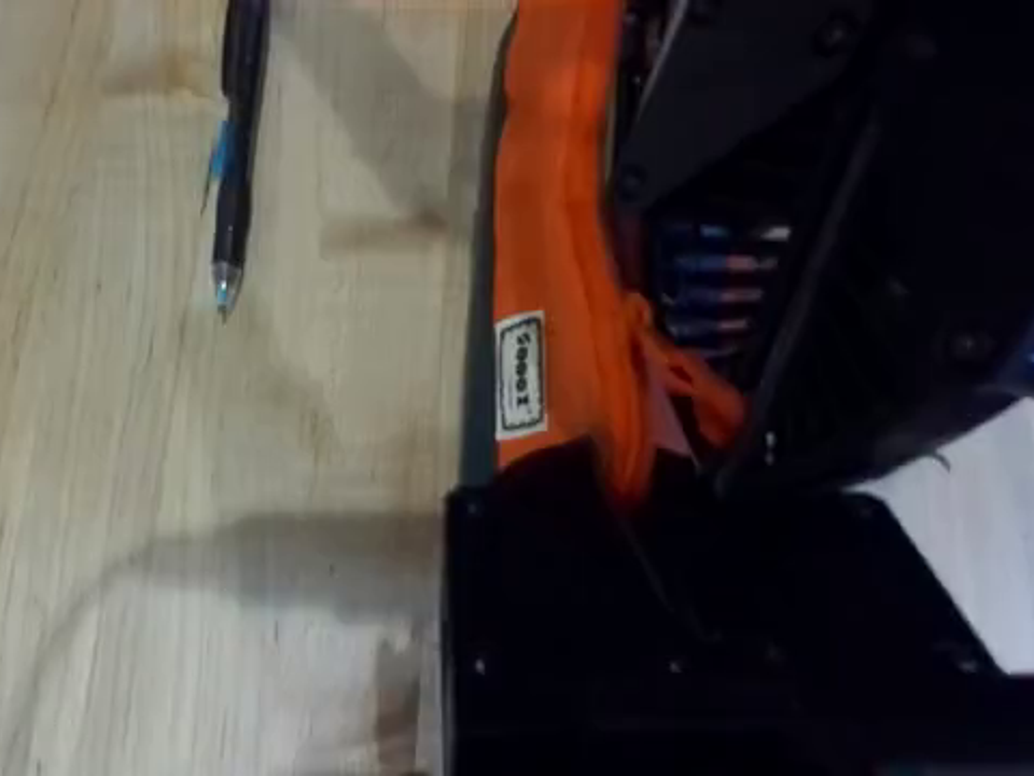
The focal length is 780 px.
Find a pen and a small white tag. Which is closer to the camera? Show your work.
Pen: at (233, 147), depth ≈ 29.3 cm
Small white tag: at (522, 369), depth ≈ 20.5 cm
Comparison: 20.5 < 29.3
Closer: small white tag
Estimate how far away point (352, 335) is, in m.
0.280
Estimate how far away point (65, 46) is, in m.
0.310
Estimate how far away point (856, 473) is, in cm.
15.1
